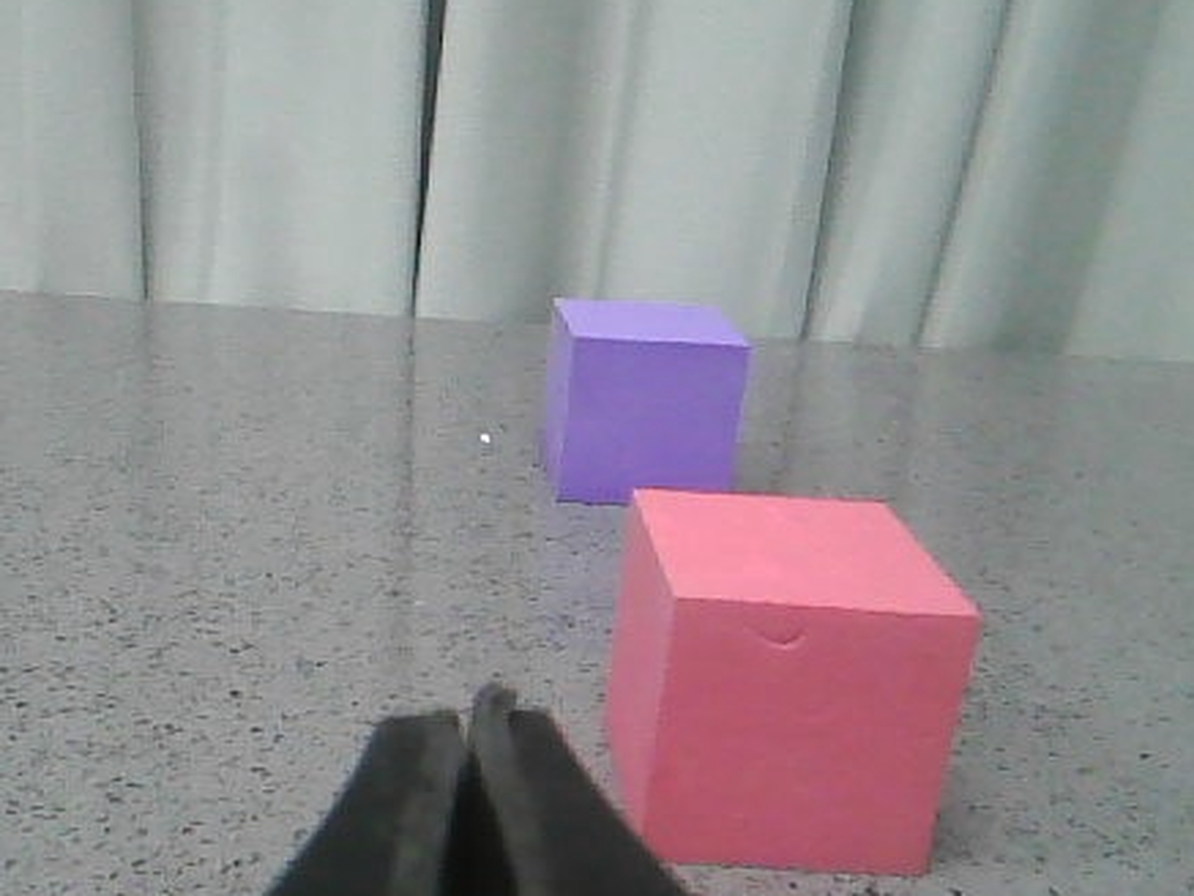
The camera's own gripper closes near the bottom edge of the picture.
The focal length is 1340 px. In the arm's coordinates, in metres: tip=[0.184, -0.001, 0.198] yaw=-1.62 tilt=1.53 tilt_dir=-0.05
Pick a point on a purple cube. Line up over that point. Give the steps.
Purple cube: at (643, 386)
Going straight down, the gripper lands: below the image
Error right in the image ≈ 0.072 m
Error up in the image ≈ 0.344 m
Image right, in the arm's axes = (cos(yaw), sin(yaw)) = (cos(-1.62), sin(-1.62)) = (-0.049, -0.999)
Image up, in the arm's axes = (-sin(yaw), cos(yaw)) = (0.999, -0.049)
Move = error right × image right + error up × image up = 0.072 × (-0.049, -0.999) + 0.344 × (0.999, -0.049) = (0.340, -0.089) m
Target = tip + move = (0.184, -0.001) + (0.340, -0.089) = (0.524, -0.090) m
Distance to move = √(0.340² + (-0.089)²) = 0.351 m
Lined up before moving (within 0.02 m)? 0.351 ≥ 0.02, so no
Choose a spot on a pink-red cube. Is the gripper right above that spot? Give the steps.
Pink-red cube: at (796, 640)
Going straight down, the gripper lands: below the image
Error right in the image ≈ 0.071 m
Error up in the image ≈ 0.137 m
Image right, in the arm's axes = (cos(yaw), sin(yaw)) = (cos(-1.62), sin(-1.62)) = (-0.049, -0.999)
Image up, in the arm's axes = (-sin(yaw), cos(yaw)) = (0.999, -0.049)
Move = error right × image right + error up × image up = 0.071 × (-0.049, -0.999) + 0.137 × (0.999, -0.049) = (0.133, -0.078) m
Target = tip + move = (0.184, -0.001) + (0.133, -0.078) = (0.317, -0.079) m
Distance to move = √(0.133² + (-0.078)²) = 0.154 m
Lined up (within 0.02 m)? 0.154 ≥ 0.02, so no
